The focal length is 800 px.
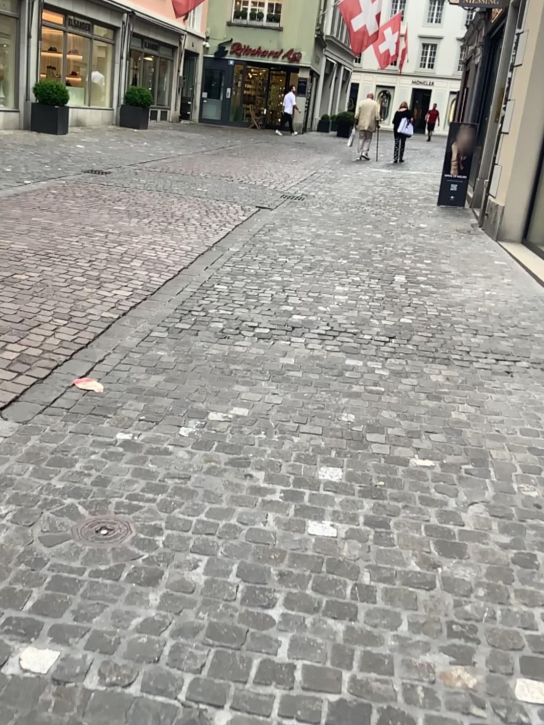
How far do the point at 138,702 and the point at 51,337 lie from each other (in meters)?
2.72

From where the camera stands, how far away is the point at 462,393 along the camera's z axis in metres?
4.00

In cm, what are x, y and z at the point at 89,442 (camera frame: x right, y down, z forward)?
(-71, 31, 309)

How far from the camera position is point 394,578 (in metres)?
2.38

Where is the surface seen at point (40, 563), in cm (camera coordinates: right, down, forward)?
(-66, 57, 227)

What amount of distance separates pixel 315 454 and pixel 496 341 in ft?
7.04

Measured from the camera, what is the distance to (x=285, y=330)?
4803 mm

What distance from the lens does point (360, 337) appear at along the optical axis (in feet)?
15.6

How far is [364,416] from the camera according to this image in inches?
143

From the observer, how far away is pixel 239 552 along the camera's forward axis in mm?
2433

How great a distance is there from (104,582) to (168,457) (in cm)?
84

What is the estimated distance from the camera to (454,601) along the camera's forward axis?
2.30 meters

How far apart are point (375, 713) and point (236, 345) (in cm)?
280

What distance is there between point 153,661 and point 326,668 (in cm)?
42

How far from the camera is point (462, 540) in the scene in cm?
263

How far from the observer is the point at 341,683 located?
6.35 ft

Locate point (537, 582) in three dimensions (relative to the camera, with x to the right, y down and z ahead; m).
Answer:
(0.79, 0.65, 2.43)

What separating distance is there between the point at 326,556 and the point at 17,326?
100.0 inches
